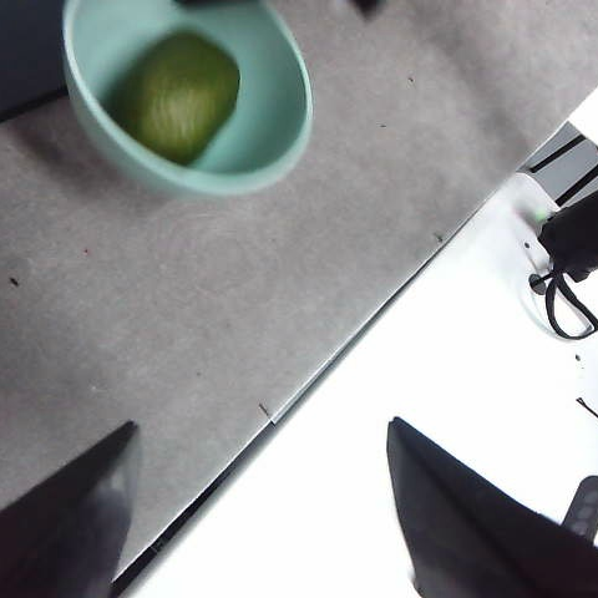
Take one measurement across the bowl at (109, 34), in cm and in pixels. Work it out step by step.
Actual size ~ 13.4 cm
Opposite edges: (70, 98), (310, 98)
Apparent size = 310 - 70 = 240 px
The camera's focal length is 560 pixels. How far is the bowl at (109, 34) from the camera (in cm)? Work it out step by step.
Depth = focal length * actual size / apparent size = 560 * 13.4 / 240 = 31.3 cm
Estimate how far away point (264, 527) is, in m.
0.318
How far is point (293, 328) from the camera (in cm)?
37.1
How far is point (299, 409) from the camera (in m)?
0.354
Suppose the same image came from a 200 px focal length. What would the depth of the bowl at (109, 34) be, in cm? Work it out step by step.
Depth = focal length * actual size / apparent size = 200 * 13.4 / 240 = 11.2 cm
